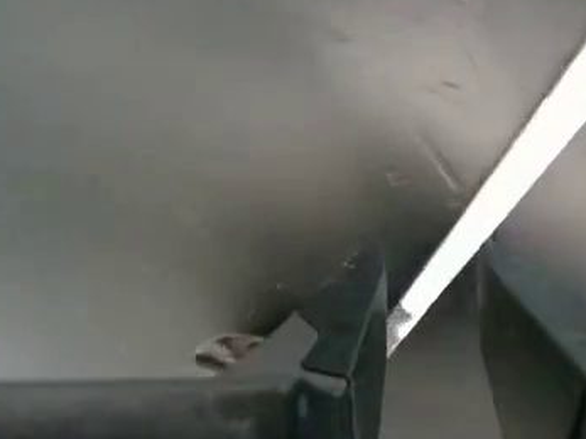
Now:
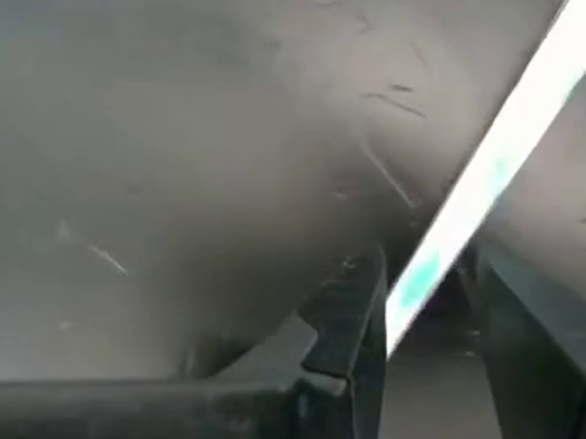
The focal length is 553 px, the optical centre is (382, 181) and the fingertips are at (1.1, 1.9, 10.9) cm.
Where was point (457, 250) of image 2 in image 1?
[482, 241]
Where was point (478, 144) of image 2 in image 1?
[514, 141]
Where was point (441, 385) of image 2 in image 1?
[450, 375]
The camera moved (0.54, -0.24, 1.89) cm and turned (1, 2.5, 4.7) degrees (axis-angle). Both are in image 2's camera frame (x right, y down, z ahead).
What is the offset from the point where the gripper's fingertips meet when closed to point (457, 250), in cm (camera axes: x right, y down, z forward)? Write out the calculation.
Same point in image 1: (482, 241)
Lens distortion: small
With the camera's turn undone = (482, 241) rotated by (-1, -2.5, -4.7) degrees = (462, 243)
Disparity in y = 243 - 250 = -7 px, too small to triangulate
Depth ≈ 12.9 cm
Right of the camera = (x - centre x) × depth / focal length = (457 - 382) × 12.9 / 553 = 1.7 cm
Down from the camera = (y - centre y) × depth / focal length = (250 - 181) × 12.9 / 553 = 1.6 cm
From the fingertips = (right, down, depth) - fingertips = (1.7, 1.6, 12.9) - (1.1, 1.9, 10.9) = (0.6, -0.3, 2.0) cm
If I closed now, would that point be between the fingertips? no
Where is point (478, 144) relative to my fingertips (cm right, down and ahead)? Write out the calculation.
Same point in image 1: (514, 141)
Lens distortion: small
With the camera's turn undone = (514, 141) rotated by (-1, -2.5, -4.7) degrees = (485, 141)
Disparity in x = 485 - 478 = 7 px, too small to triangulate
Depth ≈ 13.0 cm
Right of the camera = (x - centre x) × depth / focal length = (478 - 382) × 13.0 / 553 = 2.3 cm
Down from the camera = (y - centre y) × depth / focal length = (144 - 181) × 13.0 / 553 = -0.9 cm
From the fingertips = (right, down, depth) - fingertips = (2.3, -0.9, 13.0) - (1.1, 1.9, 10.9) = (1.2, -2.8, 2.1) cm
If I closed now, would that point be between the fingertips? no
